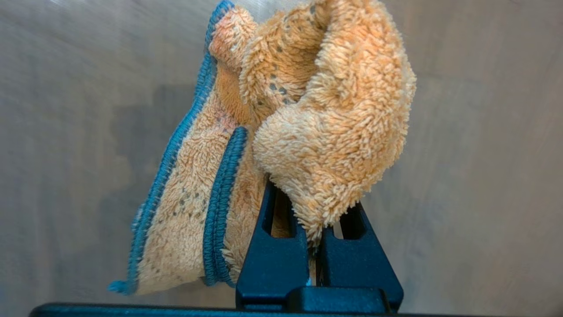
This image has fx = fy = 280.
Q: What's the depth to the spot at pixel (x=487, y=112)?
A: Roughly 179 millimetres from the viewpoint.
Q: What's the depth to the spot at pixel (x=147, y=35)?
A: Roughly 127 millimetres from the viewpoint.
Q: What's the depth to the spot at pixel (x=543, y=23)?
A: Roughly 169 millimetres from the viewpoint.
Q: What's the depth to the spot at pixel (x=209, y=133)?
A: Roughly 114 millimetres from the viewpoint.
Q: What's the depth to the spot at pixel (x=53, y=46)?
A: Roughly 121 millimetres from the viewpoint.
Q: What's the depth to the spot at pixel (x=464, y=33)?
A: Roughly 158 millimetres from the viewpoint.
